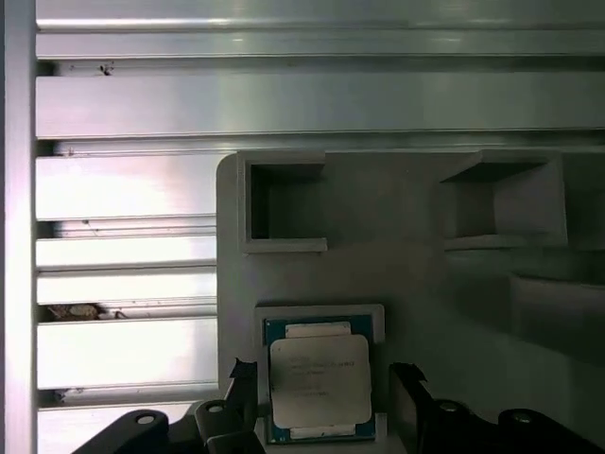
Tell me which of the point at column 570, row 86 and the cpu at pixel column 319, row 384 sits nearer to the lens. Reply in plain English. For the point at column 570, row 86 versus the cpu at pixel column 319, row 384, closer to the camera is the cpu at pixel column 319, row 384.
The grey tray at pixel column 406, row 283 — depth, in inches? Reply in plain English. Seen from the camera, the grey tray at pixel column 406, row 283 lies at a depth of 7.0 inches.
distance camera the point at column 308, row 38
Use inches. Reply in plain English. The point at column 308, row 38 sits 7.4 inches from the camera.
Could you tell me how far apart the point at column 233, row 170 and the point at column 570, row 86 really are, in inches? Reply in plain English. The distance from the point at column 233, row 170 to the point at column 570, row 86 is 7.0 inches.
